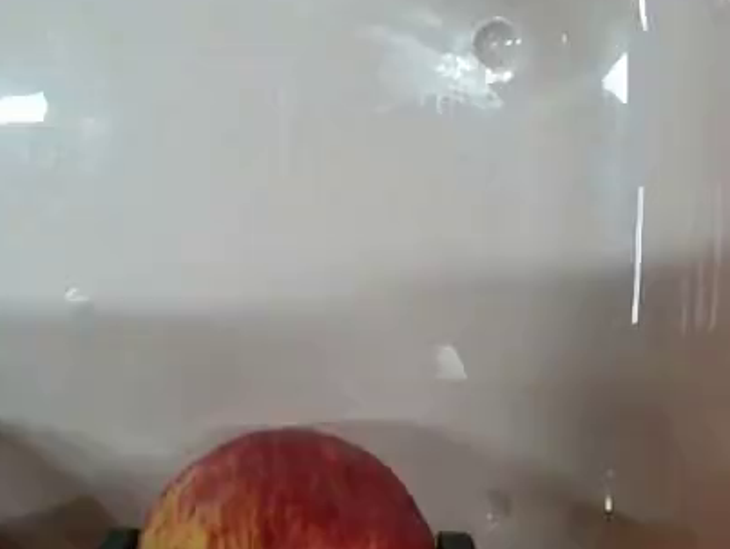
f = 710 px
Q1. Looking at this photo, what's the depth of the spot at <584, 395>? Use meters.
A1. I'd estimate 0.18 m.

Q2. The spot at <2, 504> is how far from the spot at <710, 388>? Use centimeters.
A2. Somewhere around 18 cm.

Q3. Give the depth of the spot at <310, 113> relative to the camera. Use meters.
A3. Looks like 0.17 m.

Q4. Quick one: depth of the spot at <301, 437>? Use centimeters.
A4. It's 15 cm away.

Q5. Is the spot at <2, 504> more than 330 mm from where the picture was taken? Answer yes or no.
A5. no

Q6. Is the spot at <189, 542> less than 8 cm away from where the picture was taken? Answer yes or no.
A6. no

